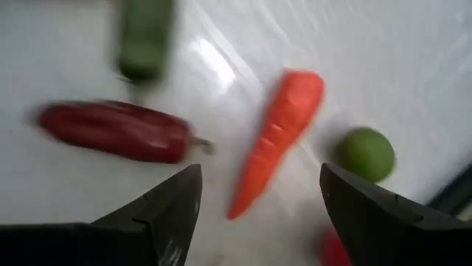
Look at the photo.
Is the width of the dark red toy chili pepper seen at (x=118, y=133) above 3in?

No.

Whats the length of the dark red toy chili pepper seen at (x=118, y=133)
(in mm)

Probably 122mm.

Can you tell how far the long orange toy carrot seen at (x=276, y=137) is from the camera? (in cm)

About 20.6cm.

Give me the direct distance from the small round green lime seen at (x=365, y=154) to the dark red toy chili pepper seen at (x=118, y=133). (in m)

Straight line: 0.210m.

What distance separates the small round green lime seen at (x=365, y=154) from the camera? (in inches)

8.4in.

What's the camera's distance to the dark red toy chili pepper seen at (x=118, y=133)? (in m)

Roughly 0.187m from the viewpoint.

